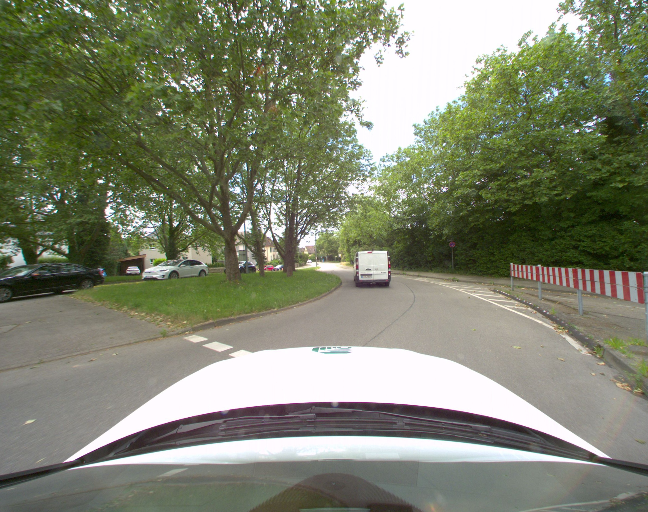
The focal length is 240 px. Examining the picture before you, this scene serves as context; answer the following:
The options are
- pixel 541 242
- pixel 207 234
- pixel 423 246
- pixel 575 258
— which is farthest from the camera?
pixel 207 234

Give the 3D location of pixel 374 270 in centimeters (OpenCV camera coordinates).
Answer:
(235, 80, 1235)

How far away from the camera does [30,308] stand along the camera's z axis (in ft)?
23.1

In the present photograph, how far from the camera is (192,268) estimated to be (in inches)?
726

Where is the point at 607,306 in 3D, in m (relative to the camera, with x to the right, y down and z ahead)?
(8.34, 1.52, 7.26)

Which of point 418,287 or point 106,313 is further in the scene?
point 418,287

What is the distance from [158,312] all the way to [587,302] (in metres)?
12.9

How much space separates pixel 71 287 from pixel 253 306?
1047cm

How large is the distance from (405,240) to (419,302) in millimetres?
19495

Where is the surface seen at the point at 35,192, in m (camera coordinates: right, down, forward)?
(-17.79, -3.71, 14.73)

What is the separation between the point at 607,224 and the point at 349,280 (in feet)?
43.2

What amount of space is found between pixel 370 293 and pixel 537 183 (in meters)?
11.3

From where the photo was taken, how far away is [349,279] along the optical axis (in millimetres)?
17632

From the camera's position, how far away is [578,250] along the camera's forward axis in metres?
11.6

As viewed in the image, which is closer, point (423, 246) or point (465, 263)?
point (465, 263)

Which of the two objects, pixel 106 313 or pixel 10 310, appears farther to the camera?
pixel 10 310

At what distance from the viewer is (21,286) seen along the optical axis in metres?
9.38

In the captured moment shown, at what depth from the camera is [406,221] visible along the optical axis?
22893mm

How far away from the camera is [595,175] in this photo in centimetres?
964

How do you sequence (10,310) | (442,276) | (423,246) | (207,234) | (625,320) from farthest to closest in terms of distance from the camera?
(207,234) → (423,246) → (442,276) → (10,310) → (625,320)

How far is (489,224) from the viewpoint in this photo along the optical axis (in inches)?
632

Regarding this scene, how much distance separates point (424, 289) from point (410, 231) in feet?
50.3

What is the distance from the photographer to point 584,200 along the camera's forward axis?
11.3m
